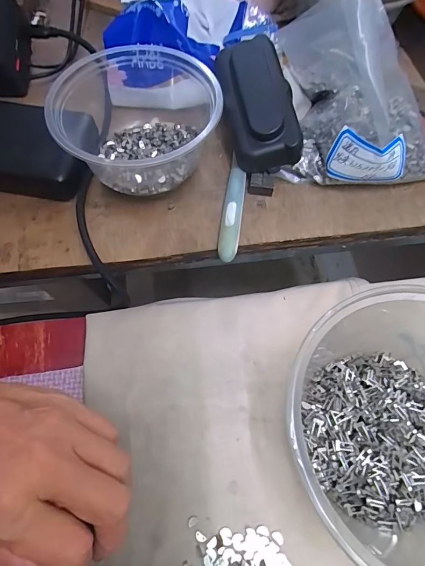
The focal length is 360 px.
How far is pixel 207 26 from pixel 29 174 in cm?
19.0

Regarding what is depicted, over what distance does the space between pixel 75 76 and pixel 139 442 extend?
0.253 metres

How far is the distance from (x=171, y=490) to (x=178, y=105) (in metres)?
0.296

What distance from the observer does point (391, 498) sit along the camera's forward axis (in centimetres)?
20.3

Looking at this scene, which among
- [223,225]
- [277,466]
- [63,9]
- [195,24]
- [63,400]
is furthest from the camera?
[63,9]

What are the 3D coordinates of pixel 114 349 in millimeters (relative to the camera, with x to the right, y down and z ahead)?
(-70, 47, 253)

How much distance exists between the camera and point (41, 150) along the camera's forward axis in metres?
0.259

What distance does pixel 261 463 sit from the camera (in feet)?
0.718

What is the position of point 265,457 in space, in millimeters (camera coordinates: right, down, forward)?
(33, 108, 220)

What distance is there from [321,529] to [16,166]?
1.014 ft

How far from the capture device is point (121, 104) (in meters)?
0.311

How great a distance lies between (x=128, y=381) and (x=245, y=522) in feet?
0.363

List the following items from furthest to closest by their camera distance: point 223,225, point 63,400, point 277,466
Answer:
point 223,225, point 277,466, point 63,400

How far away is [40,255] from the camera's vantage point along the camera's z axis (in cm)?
25.2

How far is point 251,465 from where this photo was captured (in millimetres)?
218

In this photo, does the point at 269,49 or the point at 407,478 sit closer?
the point at 407,478

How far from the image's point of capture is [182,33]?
26.9 cm

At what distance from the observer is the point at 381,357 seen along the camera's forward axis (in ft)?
0.786

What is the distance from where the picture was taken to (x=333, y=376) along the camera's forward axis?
0.233 metres

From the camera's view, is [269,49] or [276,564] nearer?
[276,564]

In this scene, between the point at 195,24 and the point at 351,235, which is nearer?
the point at 351,235

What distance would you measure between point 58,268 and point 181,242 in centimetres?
8.9

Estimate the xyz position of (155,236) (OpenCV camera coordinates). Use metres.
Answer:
(-0.041, -0.034, 0.257)
